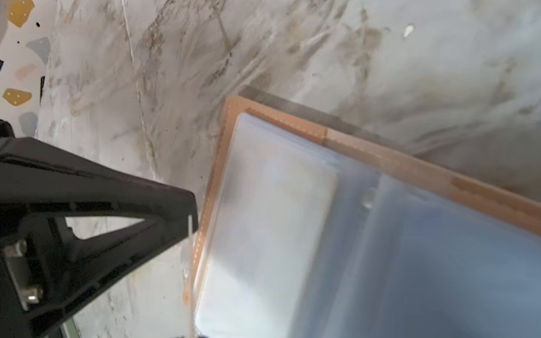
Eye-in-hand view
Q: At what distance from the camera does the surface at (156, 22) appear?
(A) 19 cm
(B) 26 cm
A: B
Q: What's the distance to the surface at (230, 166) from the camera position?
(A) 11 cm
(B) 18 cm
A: B
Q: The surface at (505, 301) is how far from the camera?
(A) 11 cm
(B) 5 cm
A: A
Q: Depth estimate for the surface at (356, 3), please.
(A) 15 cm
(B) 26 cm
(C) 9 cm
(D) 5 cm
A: A
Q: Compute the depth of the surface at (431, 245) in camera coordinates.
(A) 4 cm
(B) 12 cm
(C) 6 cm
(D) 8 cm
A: B
